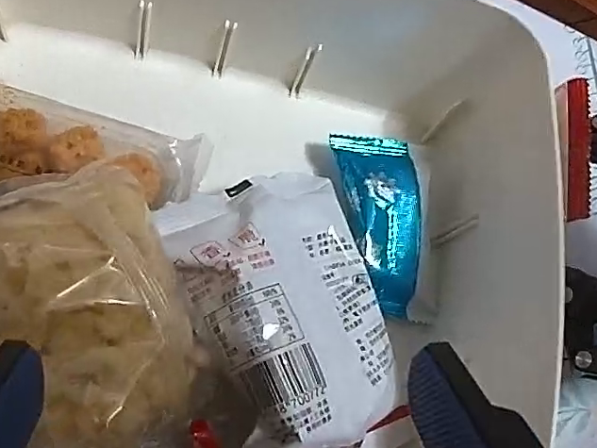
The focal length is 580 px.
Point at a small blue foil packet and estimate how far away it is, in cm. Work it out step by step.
Location: (378, 213)
Opposite edges: (371, 137), (416, 322)
Size in the image = √((416 − 371)² + (322 − 137)²) = 190 px
Physical size ≈ 8.2 cm
Distance = focal length × physical size ÷ size in the image = 580 × 8.2 ÷ 190 = 25.0 cm
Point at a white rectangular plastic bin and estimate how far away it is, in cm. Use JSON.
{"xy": [534, 91], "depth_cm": 19.8}
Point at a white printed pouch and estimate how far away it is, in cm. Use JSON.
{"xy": [289, 307], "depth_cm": 17.5}
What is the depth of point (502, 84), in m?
0.218
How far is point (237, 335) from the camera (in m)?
0.169
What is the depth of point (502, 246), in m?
0.199
